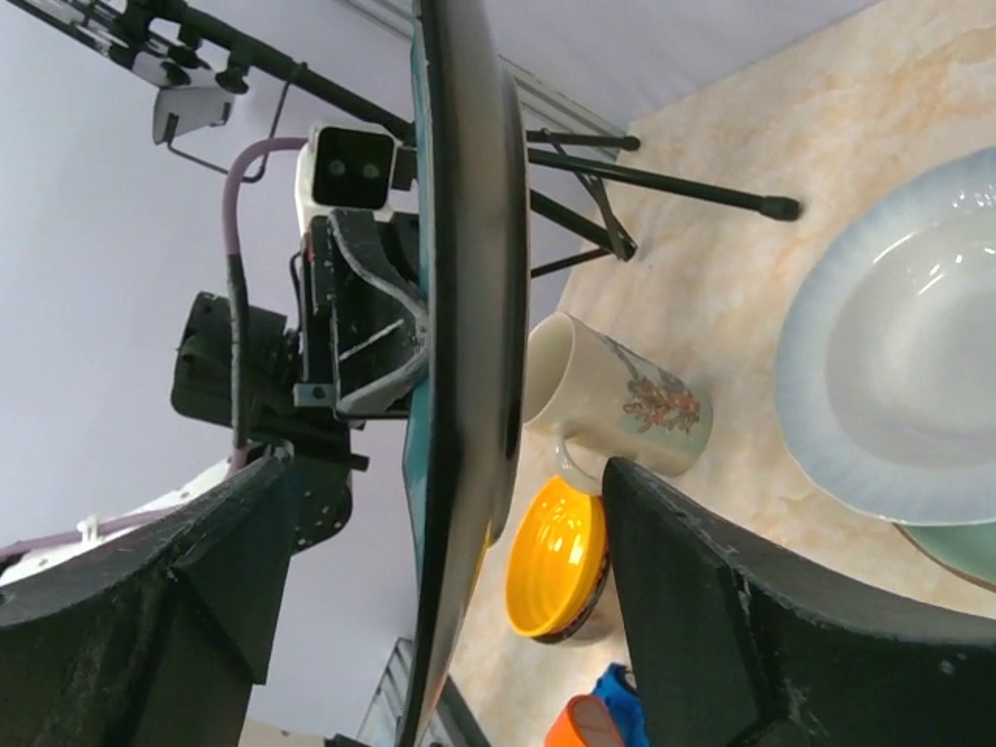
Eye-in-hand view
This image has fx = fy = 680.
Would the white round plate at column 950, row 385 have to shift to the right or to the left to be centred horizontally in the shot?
Left

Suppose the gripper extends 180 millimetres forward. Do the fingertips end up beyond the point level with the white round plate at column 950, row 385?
Yes

